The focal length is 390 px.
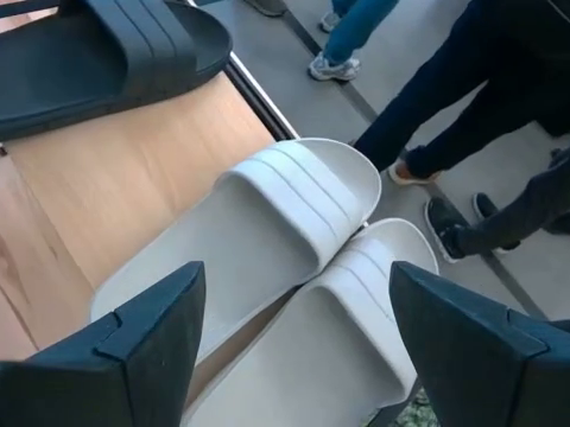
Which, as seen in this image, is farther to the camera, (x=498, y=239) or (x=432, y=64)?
(x=498, y=239)

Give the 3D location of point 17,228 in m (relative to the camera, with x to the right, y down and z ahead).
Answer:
(-0.276, 0.015, 0.385)

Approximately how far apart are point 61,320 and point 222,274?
0.211 m

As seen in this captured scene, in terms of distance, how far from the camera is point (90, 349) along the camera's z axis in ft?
0.197

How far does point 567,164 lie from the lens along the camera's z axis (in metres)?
1.270

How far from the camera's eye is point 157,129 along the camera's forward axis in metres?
0.322

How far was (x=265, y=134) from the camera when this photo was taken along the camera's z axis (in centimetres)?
36.1

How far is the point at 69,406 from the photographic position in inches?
1.77

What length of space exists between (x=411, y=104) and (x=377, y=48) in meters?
0.949

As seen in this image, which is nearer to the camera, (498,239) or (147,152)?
(147,152)

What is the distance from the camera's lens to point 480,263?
171.5cm

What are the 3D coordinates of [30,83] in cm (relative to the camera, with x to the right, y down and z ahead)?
(-18.9, -9.6, 27.7)

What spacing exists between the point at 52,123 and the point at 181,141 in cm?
9.6

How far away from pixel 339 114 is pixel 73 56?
5.085ft

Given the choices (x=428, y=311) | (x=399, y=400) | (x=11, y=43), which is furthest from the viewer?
(x=11, y=43)

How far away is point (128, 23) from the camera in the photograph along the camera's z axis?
285 millimetres

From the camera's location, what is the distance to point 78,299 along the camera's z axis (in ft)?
1.248

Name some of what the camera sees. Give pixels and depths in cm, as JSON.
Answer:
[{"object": "pale slides", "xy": [273, 225], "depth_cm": 28.4}]
